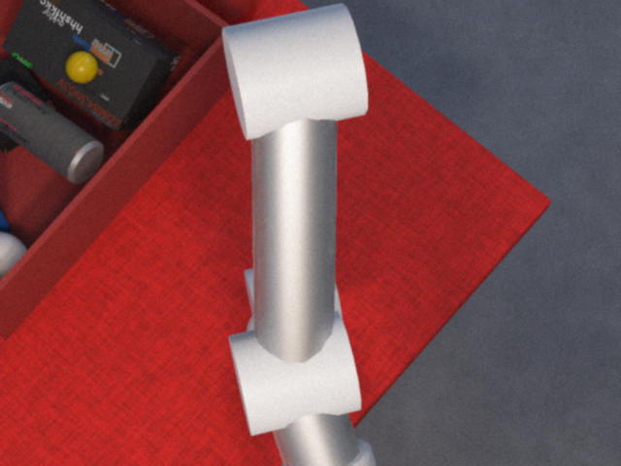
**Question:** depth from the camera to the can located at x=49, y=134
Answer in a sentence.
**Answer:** The range from the camera to the can located at x=49, y=134 is 1.46 metres.

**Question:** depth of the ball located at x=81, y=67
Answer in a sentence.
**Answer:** The range from the camera to the ball located at x=81, y=67 is 1.48 metres.

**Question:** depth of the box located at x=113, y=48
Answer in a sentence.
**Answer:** The range from the camera to the box located at x=113, y=48 is 1.49 metres.

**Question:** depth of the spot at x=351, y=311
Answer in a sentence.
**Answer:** The range from the camera to the spot at x=351, y=311 is 1.50 metres.

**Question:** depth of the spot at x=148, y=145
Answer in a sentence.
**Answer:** The range from the camera to the spot at x=148, y=145 is 1.48 metres.

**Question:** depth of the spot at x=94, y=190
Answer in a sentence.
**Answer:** The range from the camera to the spot at x=94, y=190 is 1.43 metres.

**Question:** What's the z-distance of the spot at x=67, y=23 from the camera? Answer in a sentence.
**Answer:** From the lens, the spot at x=67, y=23 is about 1.51 metres away.

